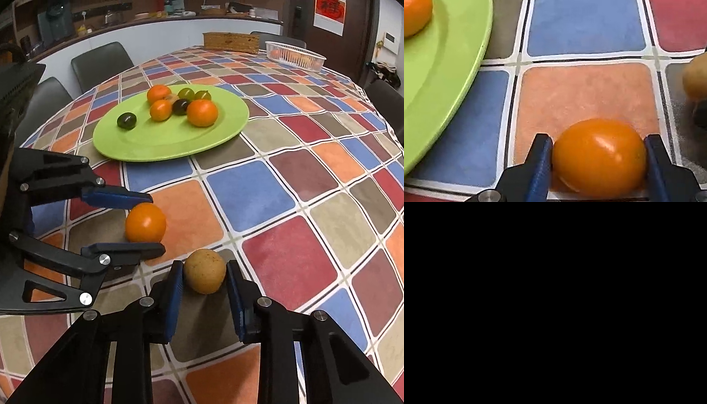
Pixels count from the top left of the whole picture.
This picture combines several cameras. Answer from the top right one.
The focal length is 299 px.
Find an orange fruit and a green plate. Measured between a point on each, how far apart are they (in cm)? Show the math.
Orange fruit: pixel (599, 158), depth ~ 10.2 cm
Green plate: pixel (407, 125), depth ~ 12.7 cm
Gap in the image plane ~ 9.7 cm
Depth gap = 12.7 - 10.2 = 2.5 cm
Distance = sqrt(gap in the image plane**2 + depth gap**2) = sqrt(9.7**2 + 2.5**2) = 10.0 cm
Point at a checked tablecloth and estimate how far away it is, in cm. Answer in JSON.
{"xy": [586, 19], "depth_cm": 18.5}
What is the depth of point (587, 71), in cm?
16.0
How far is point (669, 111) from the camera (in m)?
0.142
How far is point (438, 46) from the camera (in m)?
0.169
